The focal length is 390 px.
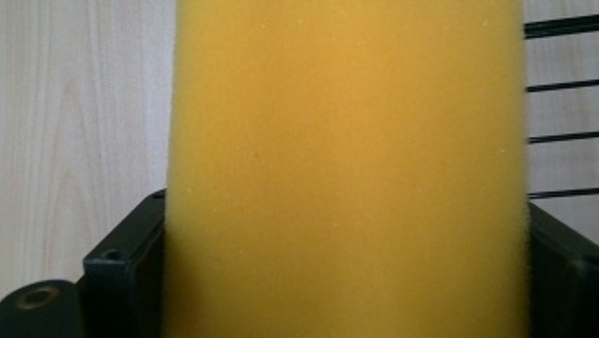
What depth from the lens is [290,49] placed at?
0.064m

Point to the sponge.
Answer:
[348, 170]

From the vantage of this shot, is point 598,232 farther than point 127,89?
No

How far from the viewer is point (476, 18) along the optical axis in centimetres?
6.5

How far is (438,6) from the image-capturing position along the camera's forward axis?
64 millimetres

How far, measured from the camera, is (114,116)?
179 mm

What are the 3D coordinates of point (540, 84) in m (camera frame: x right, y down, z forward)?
(0.098, -0.035, 0.163)

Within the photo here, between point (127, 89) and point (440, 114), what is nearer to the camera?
point (440, 114)

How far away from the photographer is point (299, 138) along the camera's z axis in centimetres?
6.2

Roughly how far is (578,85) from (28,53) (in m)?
0.247

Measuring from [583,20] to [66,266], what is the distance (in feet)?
0.802

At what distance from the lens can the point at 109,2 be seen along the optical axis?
0.188 metres

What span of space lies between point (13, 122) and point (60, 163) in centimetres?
3.3

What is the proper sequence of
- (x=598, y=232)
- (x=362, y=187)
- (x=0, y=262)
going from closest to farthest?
(x=362, y=187), (x=598, y=232), (x=0, y=262)

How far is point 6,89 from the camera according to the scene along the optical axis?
0.186 meters

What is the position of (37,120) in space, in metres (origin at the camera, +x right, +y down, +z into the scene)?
(-0.123, -0.023, 0.182)

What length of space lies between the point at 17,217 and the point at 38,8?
0.336 ft

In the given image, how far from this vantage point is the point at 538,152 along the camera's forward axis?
0.521ft
